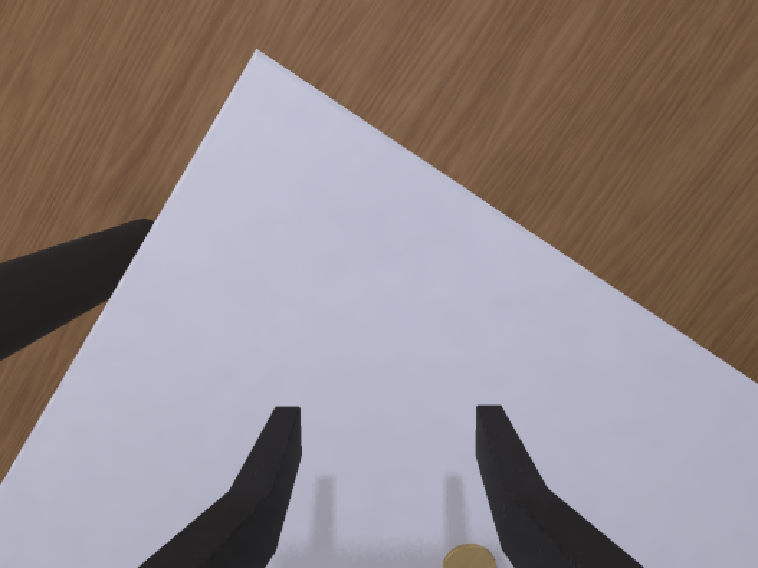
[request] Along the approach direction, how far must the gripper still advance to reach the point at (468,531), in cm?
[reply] 9.4
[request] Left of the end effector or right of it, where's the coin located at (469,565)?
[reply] right
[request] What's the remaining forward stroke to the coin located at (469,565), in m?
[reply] 0.092
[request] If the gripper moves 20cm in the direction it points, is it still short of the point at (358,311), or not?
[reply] no
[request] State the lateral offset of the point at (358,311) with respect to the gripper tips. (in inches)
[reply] 0.5 to the left
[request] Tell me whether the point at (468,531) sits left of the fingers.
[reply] no
